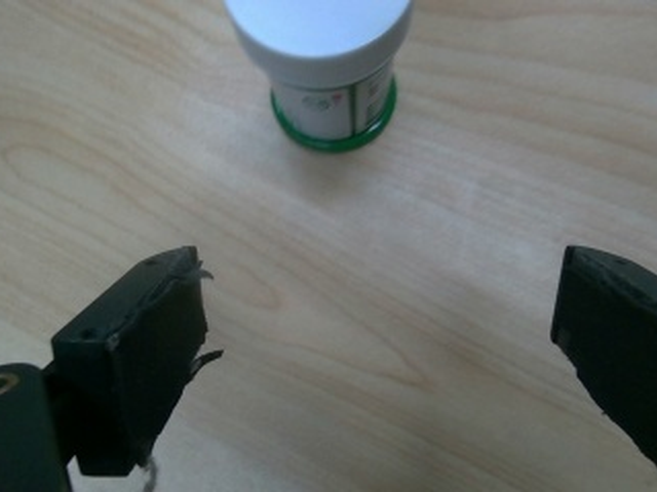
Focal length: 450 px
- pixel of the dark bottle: No dark bottle visible.
- camera range to the spot at [321, 103]: 10.6cm.
